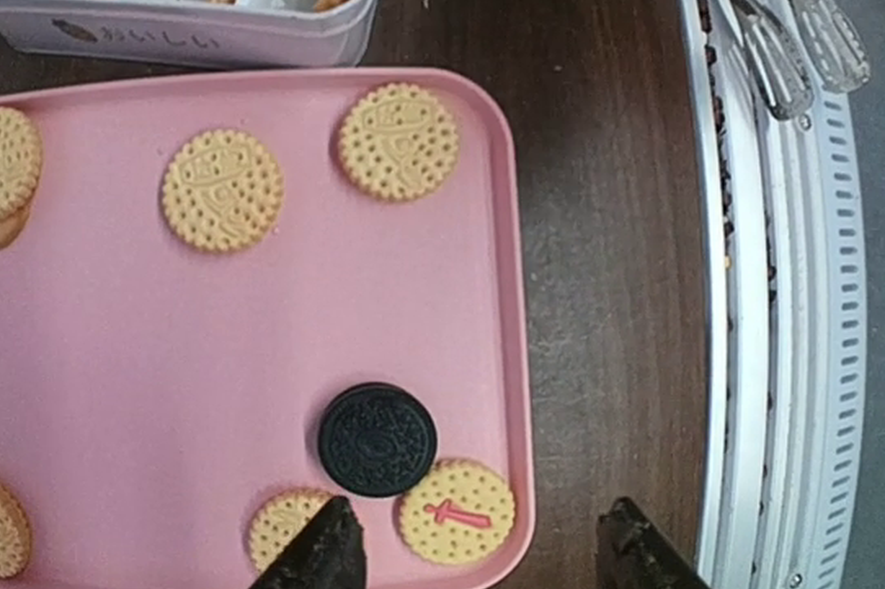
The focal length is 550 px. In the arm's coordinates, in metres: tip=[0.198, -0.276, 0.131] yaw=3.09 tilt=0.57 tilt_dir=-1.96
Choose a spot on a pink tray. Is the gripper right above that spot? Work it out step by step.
Pink tray: at (142, 380)
Going straight down, the gripper lands at: (420, 410)
Error right in the image ≈ -0.112 m
Error up in the image ≈ 0.006 m
Image right, in the arm's axes = (cos(yaw), sin(yaw)) = (cos(3.09), sin(3.09)) = (-0.999, 0.052)
Image up, in the arm's axes = (-sin(yaw), cos(yaw)) = (-0.052, -0.999)
Move = error right × image right + error up × image up = -0.112 × (-0.999, 0.052) + 0.006 × (-0.052, -0.999) = (0.112, -0.012) m
New position = tip + move = (0.198, -0.276) + (0.112, -0.012) = (0.310, -0.288) m
Length of the move = √(0.112² + (-0.012)²) = 0.113 m
Lined up (within 0.02 m)? 0.113 ≥ 0.02, so no
